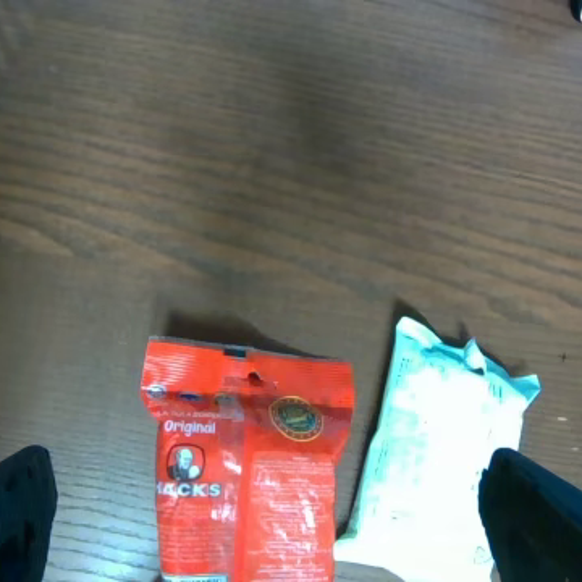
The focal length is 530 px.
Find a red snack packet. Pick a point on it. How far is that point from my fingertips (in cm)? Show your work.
Where the fingertips would meet: pixel (258, 477), depth ≈ 9.5 cm
Red snack packet: pixel (251, 406), depth ≈ 26.2 cm
Forward = object depth - fingertip depth = 26.2 - 9.5 = 16.7 cm
Right of the fingertips ≈ -0.5 cm
Down from the fingertips ≈ 2.3 cm
Straight-line distance = √(forward² + right² + down²) = √(16.7² + (-0.5)² + 2.3²) = 16.9 cm
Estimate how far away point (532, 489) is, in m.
0.078
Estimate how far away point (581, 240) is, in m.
0.319
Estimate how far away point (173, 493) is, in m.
0.240
